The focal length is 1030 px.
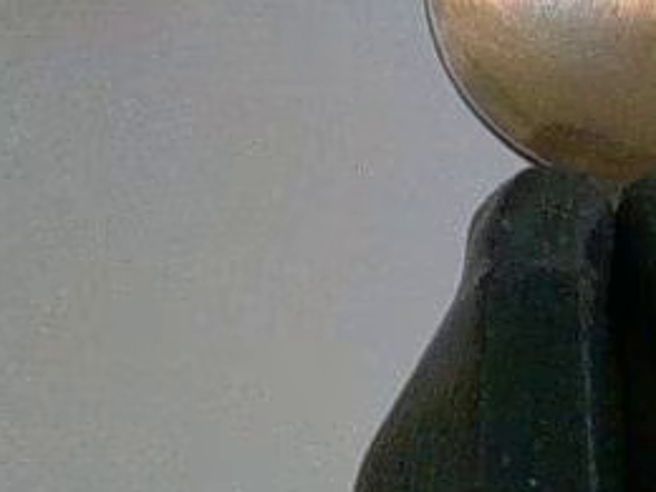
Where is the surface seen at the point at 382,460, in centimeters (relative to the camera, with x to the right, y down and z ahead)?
(0.4, 1.4, 7.0)

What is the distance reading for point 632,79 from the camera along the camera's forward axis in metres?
0.120

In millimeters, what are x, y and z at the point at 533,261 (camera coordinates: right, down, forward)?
(15, 1, 75)

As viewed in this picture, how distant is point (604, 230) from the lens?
8.4 centimetres

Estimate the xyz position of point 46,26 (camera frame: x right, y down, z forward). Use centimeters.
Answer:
(-12.4, -9.9, 48.2)

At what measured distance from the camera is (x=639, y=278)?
0.075 meters

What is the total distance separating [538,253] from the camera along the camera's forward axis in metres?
0.077

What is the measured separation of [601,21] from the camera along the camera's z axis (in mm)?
121

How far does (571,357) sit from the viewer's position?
0.217ft

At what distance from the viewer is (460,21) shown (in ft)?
0.398

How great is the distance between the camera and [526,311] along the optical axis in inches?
2.75

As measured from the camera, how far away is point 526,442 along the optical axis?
0.201ft
